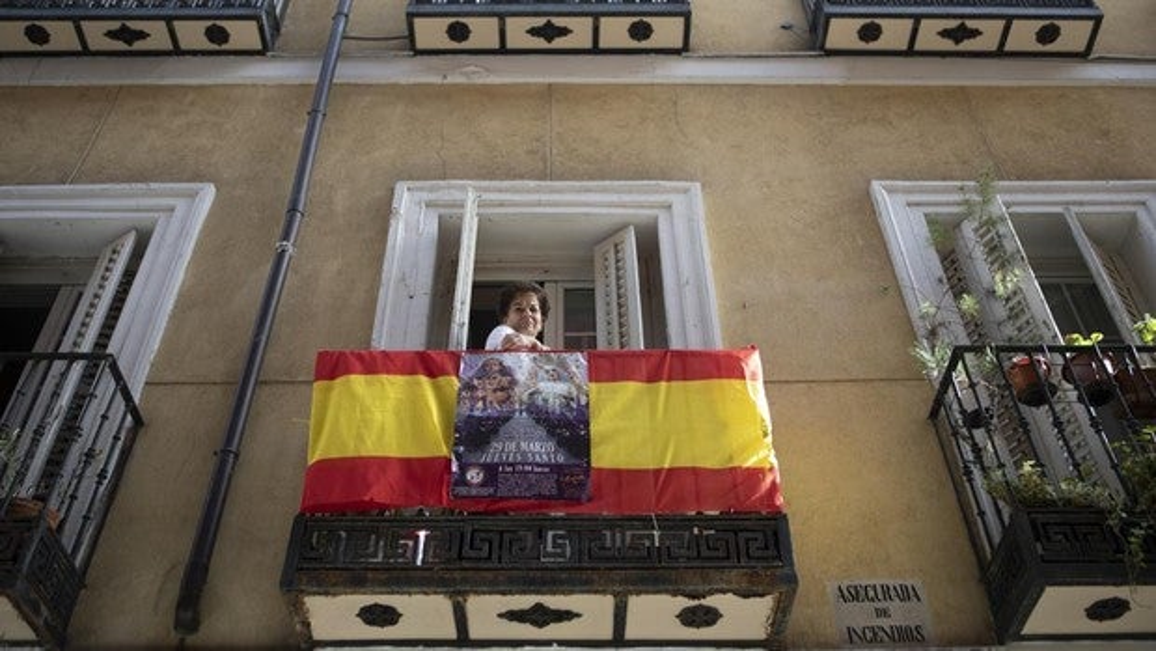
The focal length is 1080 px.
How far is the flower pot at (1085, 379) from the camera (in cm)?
600.4
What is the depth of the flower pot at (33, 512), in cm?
555.5
